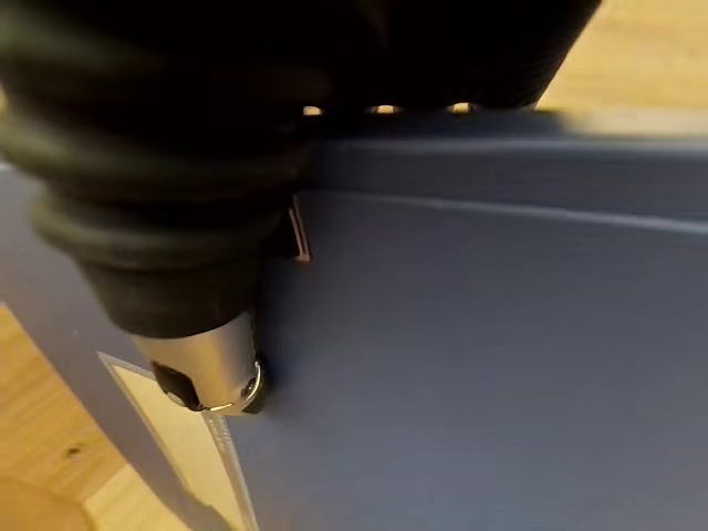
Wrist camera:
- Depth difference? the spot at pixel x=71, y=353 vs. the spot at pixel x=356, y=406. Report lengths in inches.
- 3.4 inches
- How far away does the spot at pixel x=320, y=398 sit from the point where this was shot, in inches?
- 4.0 inches
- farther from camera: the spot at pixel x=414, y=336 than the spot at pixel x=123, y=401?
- no
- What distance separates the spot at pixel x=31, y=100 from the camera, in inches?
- 1.9 inches
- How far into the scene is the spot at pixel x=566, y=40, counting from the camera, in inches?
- 2.5 inches
